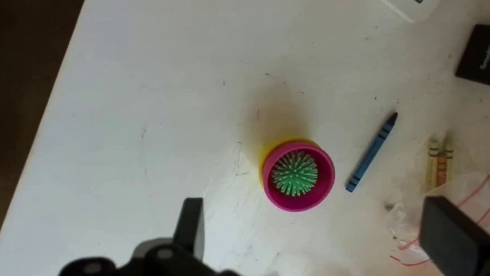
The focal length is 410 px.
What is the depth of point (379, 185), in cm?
40.9
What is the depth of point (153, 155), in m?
0.358
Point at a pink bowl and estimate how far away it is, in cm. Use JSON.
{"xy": [292, 204], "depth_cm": 34.0}
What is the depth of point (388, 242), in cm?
43.9
